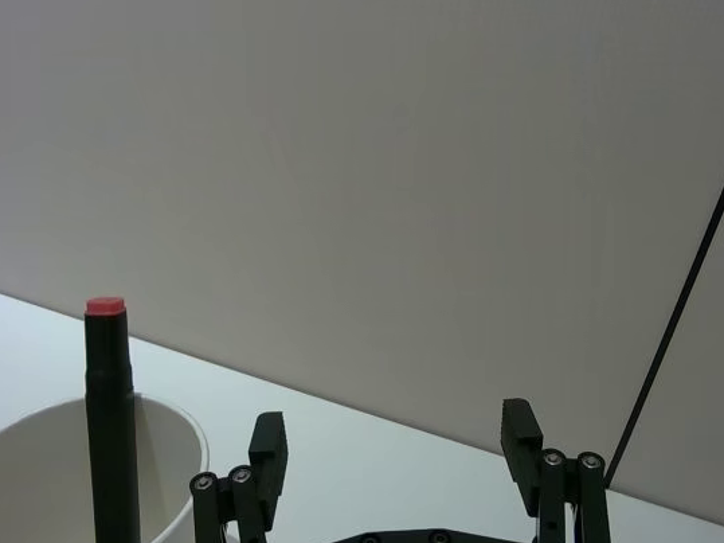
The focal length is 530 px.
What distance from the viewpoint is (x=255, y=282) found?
1.210ft

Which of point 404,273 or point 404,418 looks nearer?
point 404,273

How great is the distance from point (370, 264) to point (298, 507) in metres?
0.15

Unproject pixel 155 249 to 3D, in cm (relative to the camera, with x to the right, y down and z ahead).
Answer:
(-15.2, -1.6, 39.3)

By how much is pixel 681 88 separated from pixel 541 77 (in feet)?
0.19

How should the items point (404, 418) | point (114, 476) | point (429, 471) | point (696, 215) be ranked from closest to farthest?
point (114, 476) → point (696, 215) → point (429, 471) → point (404, 418)

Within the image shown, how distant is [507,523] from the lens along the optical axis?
1.015ft

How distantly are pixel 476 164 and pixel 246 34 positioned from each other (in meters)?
0.14

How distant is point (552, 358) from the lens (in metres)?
0.30

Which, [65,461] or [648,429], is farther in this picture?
[648,429]

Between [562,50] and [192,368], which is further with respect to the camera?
[192,368]

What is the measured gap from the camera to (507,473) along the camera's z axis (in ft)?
1.11

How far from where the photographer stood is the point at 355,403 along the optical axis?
1.266 ft

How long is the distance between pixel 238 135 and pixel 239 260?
0.09m

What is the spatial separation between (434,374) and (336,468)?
0.290ft

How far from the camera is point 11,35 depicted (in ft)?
1.16

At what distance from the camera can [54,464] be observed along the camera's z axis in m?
0.22

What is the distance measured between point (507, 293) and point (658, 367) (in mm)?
90

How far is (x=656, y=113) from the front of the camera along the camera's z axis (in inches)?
8.92

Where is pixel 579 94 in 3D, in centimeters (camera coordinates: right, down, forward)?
(9.9, -8.0, 23.5)

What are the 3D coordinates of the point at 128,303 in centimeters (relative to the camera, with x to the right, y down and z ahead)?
(-18.9, 2.5, 43.4)

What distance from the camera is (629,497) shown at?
1.068 ft

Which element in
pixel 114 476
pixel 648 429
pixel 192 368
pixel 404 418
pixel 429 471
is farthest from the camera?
pixel 192 368
